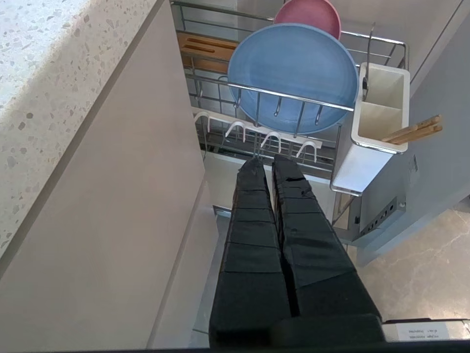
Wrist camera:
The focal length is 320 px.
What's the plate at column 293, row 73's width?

19.9 cm

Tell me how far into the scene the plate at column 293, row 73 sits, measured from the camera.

47.9 cm

